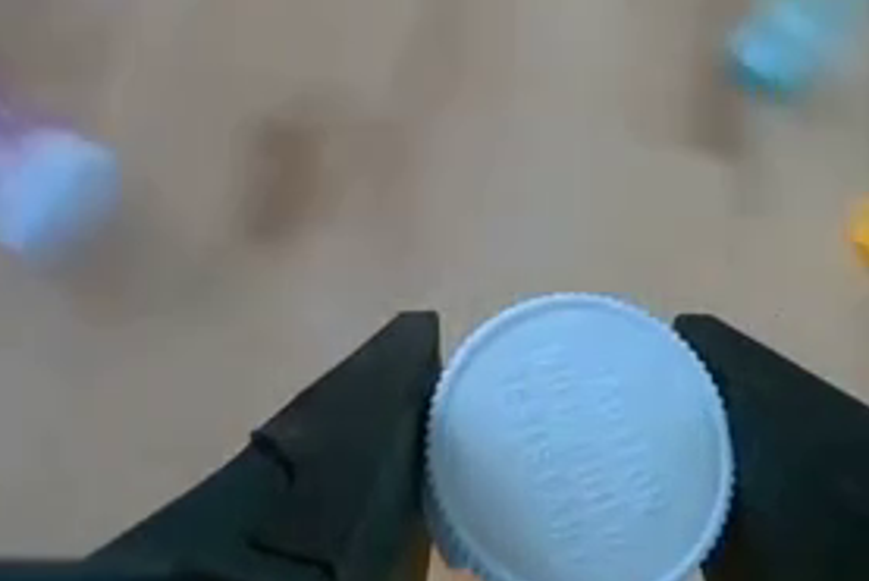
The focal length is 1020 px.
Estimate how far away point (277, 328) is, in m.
0.227
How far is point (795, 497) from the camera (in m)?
0.076
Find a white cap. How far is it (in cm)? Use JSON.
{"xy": [575, 554], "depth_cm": 7.7}
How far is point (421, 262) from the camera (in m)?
0.241
